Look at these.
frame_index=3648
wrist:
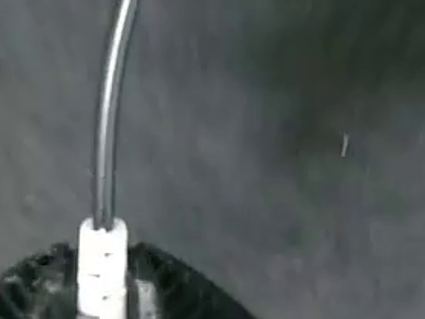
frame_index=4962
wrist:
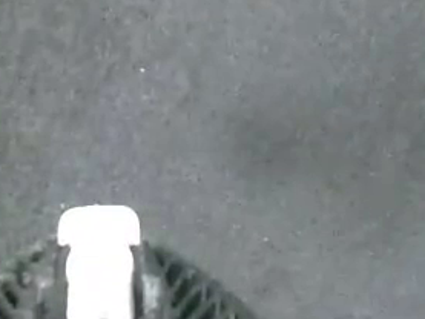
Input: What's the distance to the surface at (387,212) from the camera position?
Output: 198 mm.
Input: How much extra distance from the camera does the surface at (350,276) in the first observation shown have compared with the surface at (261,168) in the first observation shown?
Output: 29 mm.
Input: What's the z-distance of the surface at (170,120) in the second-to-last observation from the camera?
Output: 161 mm.
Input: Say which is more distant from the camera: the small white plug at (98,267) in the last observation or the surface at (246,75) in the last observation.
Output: The surface at (246,75) in the last observation.
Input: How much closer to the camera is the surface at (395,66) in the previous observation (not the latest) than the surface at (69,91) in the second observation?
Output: 24 mm.
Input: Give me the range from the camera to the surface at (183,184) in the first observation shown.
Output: 174 mm.
